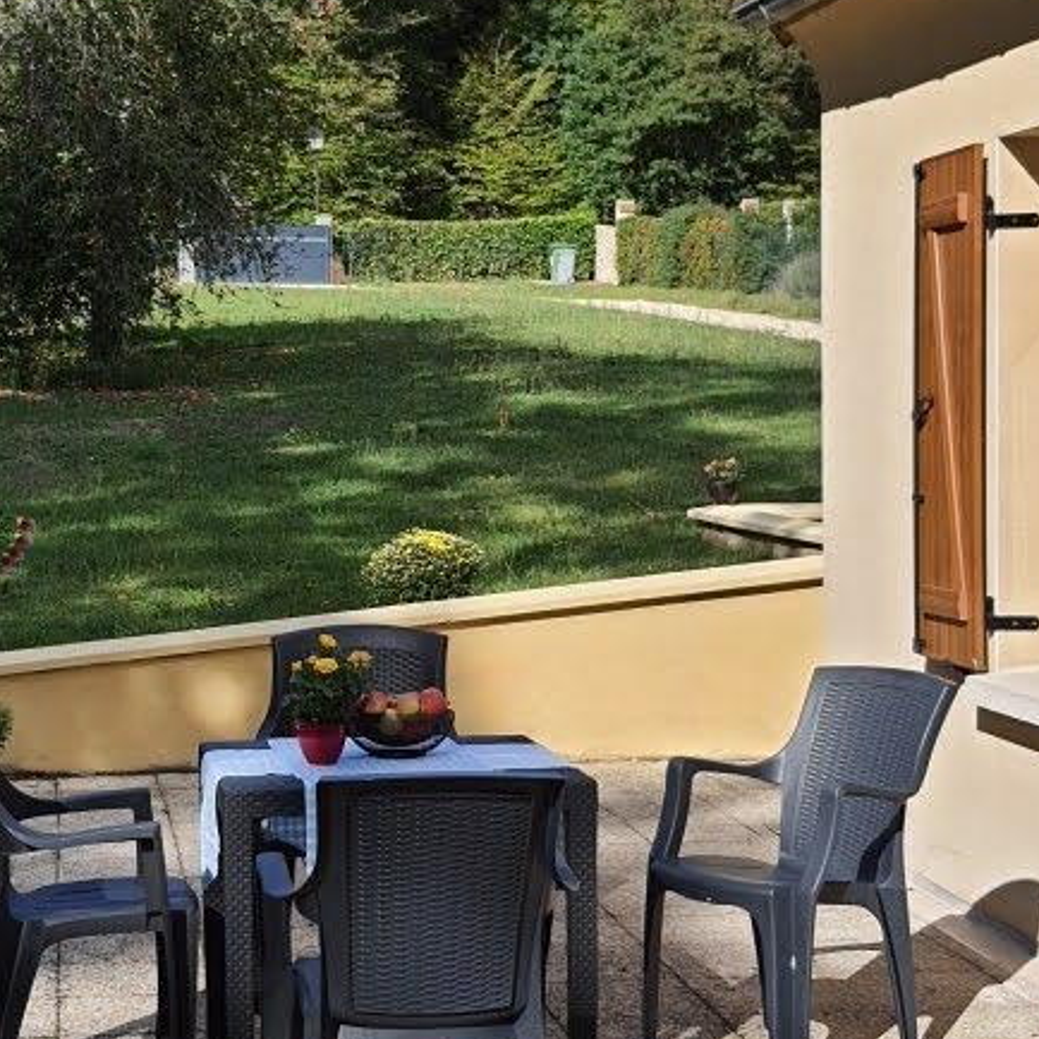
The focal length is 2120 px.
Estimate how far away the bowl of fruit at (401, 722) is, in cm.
539.1
